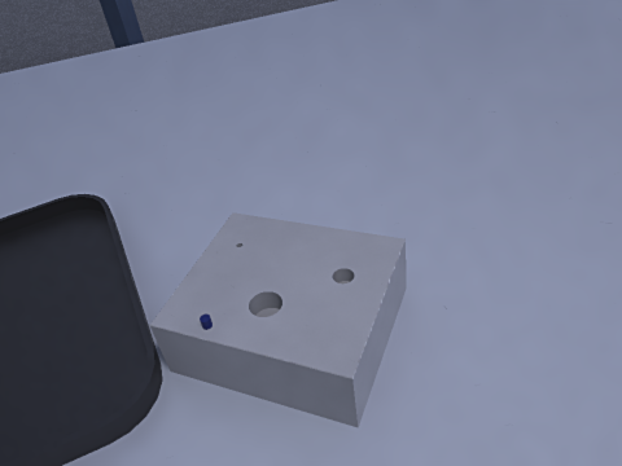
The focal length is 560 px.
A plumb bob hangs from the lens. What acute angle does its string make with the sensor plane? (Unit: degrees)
40 degrees

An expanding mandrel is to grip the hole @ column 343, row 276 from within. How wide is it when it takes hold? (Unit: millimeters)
14 millimetres

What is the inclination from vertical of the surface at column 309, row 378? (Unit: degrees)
0 degrees

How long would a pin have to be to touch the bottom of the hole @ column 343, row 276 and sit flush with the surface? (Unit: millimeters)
12 millimetres

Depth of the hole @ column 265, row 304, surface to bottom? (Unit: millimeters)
16 millimetres

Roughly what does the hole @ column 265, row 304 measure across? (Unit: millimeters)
22 millimetres

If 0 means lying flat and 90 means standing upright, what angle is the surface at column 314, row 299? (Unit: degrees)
0 degrees

